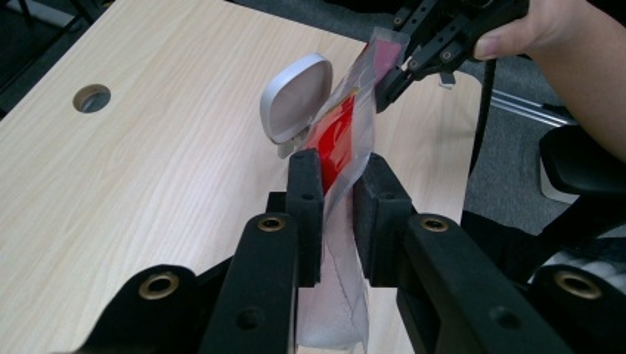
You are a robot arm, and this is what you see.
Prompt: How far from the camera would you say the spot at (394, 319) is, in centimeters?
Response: 33.9 centimeters

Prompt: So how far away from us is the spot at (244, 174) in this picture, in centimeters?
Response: 39.9 centimeters

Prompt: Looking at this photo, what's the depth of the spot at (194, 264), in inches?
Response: 13.8 inches

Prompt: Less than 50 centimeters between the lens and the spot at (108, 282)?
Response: yes

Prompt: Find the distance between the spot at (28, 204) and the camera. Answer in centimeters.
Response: 36.9 centimeters

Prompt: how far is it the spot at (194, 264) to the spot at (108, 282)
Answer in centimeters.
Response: 9.0 centimeters

